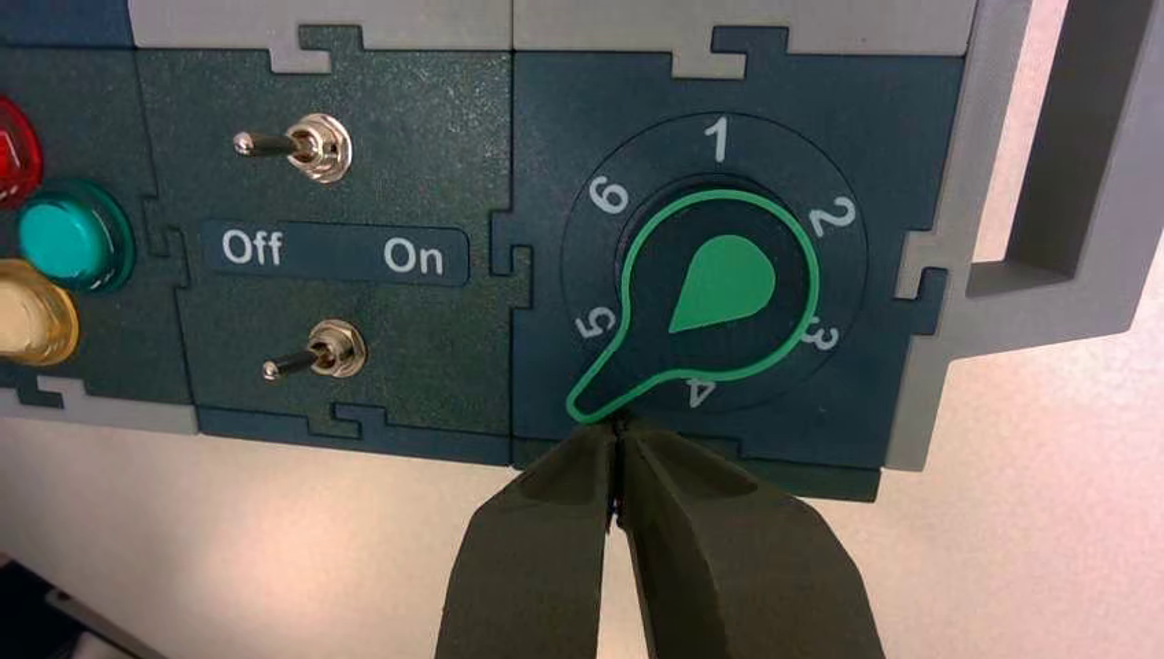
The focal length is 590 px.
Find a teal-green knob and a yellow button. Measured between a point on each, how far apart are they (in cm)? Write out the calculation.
Teal-green knob: at (74, 225), depth ≈ 15.4 cm
Yellow button: at (37, 315), depth ≈ 16.6 cm
Difference across the image ≈ 3.2 cm
Depth difference = 16.6 - 15.4 = 1.2 cm
Distance = √(difference across the image² + depth difference²) = √(3.2² + 1.2²) = 3.4 cm
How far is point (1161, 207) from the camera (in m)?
0.126
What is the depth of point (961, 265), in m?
0.134
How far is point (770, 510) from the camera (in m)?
0.084
